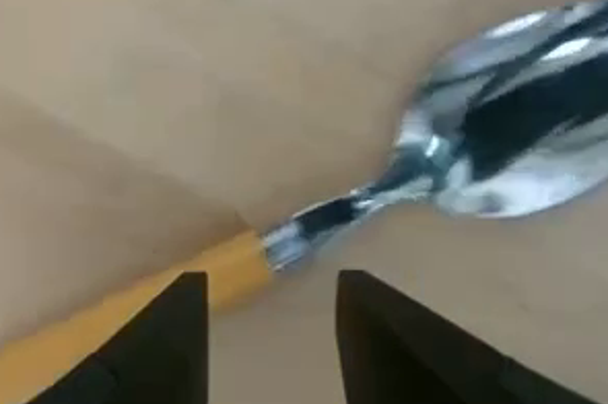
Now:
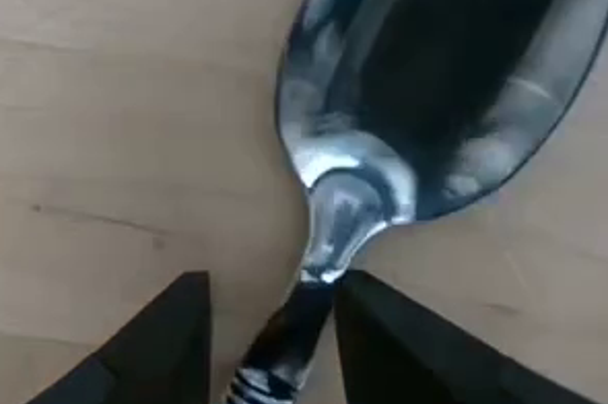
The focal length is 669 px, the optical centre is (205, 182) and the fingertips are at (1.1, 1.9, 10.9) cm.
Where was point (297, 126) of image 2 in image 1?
[421, 114]
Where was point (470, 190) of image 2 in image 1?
[504, 206]
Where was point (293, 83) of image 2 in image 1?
[436, 97]
